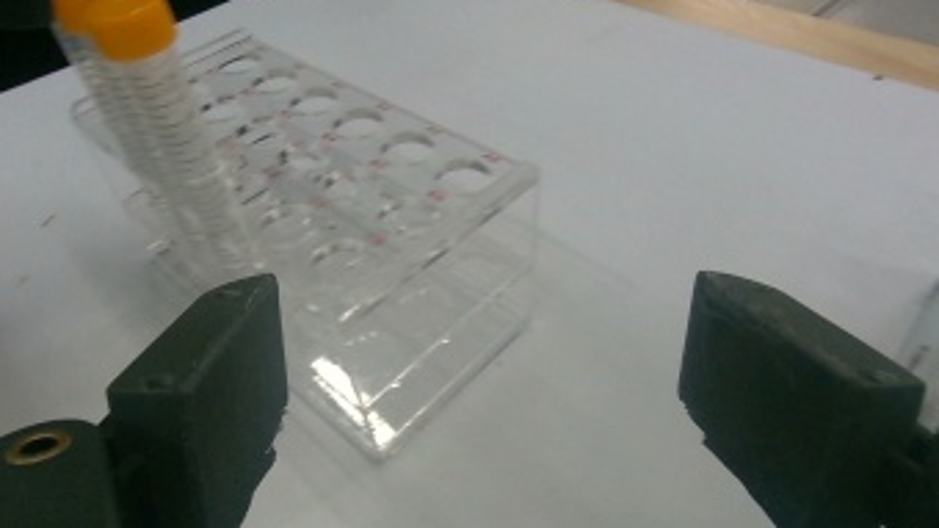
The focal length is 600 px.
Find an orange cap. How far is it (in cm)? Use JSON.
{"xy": [131, 26], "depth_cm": 15.0}
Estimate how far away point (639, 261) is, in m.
0.25
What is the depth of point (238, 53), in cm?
24.2
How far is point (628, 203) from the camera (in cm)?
27.4
